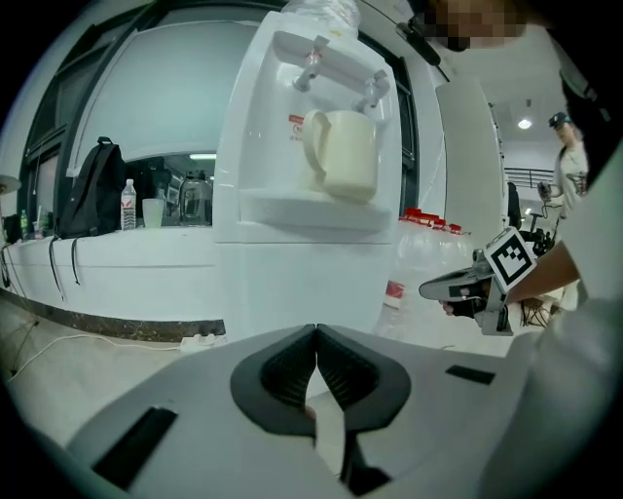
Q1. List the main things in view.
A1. In view are a white water dispenser, a cream mug, a black backpack, a clear bottle, a cup, large water jugs with red tops, gripper jaws, a black-and-white marker and people.

Q2. Find the depth of the spot at pixel (311, 209). Use cm. Number only.
A2. 15.3

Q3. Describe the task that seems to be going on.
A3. Someone seems to be using hand-held grippers to handle a mug at a water dispenser, perhaps to fill it.

Q4. Tell me the distance from the viewpoint to the surface at (429, 287). Use cm. Number only.
A4. 20.8

Q5. What's farther from the viewpoint: the surface at (358, 292) or the surface at (358, 196)?
A5. surface at (358, 292)

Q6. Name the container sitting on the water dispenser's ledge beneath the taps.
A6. A cream-colored mug.

